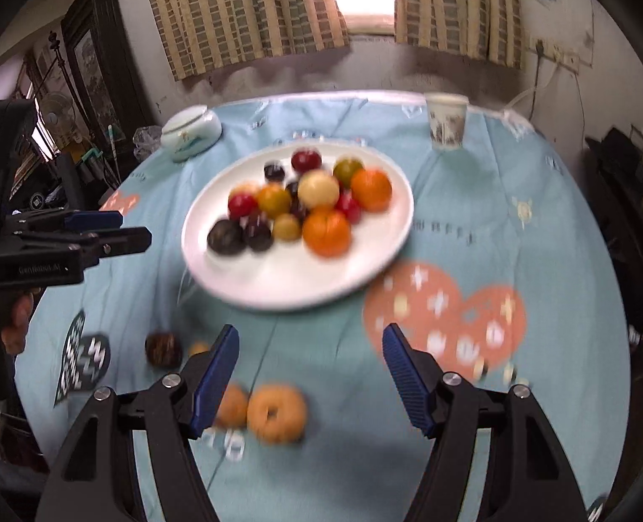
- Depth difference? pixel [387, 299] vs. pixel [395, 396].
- 47 mm
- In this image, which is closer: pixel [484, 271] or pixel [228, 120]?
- pixel [484, 271]
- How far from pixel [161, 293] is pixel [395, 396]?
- 259 mm
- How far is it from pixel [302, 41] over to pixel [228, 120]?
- 508 mm
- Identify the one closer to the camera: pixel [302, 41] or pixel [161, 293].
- pixel [161, 293]
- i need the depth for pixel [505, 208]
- 249 mm
